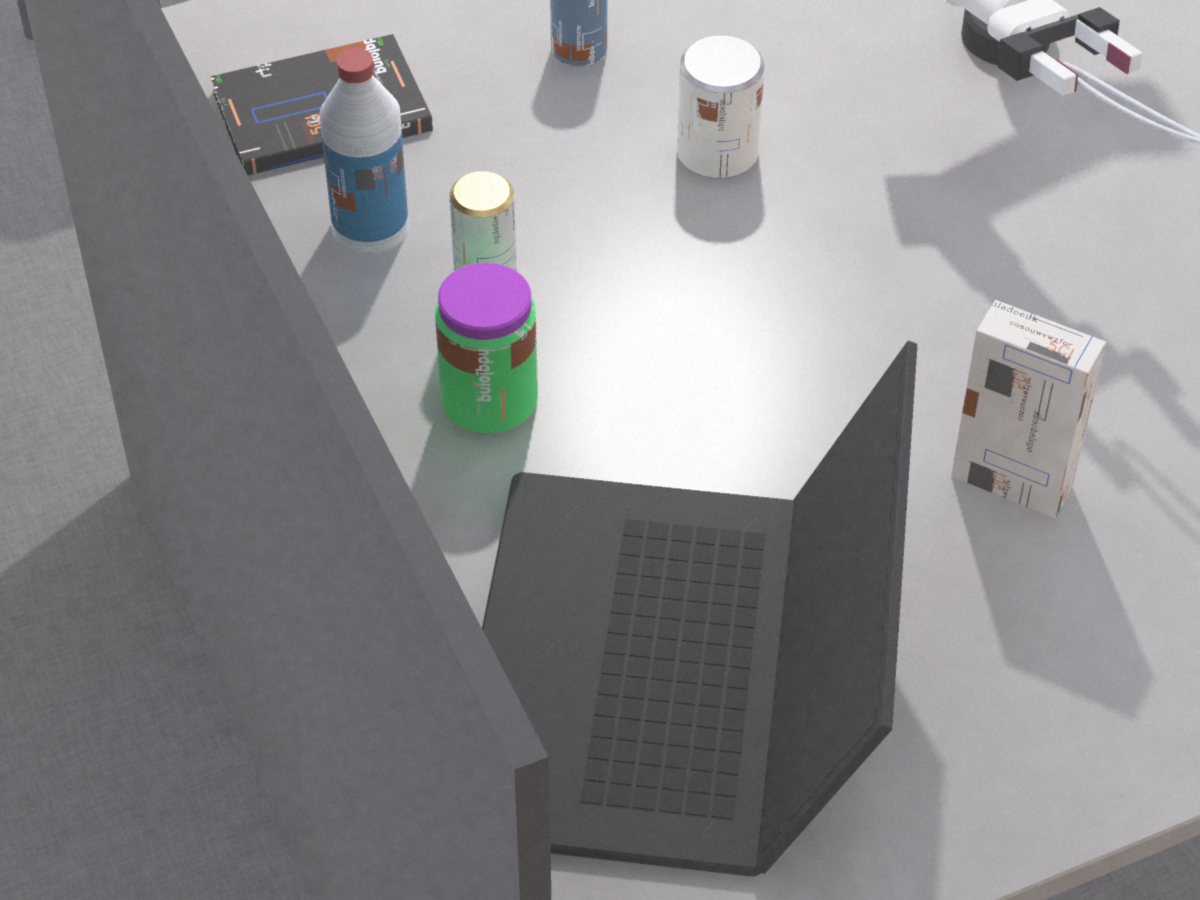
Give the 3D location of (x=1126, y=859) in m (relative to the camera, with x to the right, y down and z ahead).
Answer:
(0.381, 0.297, 1.802)

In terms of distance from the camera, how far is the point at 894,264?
2.165 meters

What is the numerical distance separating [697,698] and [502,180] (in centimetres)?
47.1

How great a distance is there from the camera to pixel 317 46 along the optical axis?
7.705ft

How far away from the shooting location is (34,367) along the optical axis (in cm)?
296.6

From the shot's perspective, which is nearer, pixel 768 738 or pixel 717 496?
pixel 768 738

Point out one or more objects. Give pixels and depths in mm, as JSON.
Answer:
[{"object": "laptop", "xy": [707, 645], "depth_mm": 1887}, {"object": "book", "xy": [293, 98], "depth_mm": 2274}]

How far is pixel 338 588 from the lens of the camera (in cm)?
170.2

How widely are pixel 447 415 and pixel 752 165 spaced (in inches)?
15.70

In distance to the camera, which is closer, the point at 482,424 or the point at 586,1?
the point at 482,424

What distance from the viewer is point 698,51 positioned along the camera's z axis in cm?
217.9

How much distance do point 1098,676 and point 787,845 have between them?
1.012 ft

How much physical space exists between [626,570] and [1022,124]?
2.102 ft

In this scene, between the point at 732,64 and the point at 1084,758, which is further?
the point at 732,64

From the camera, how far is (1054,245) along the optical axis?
2.181 m

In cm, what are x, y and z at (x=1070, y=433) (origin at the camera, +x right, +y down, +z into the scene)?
(36.0, -1.3, 190.5)

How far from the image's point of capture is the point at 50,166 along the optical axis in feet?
10.466

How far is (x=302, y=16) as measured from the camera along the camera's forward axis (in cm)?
237.6
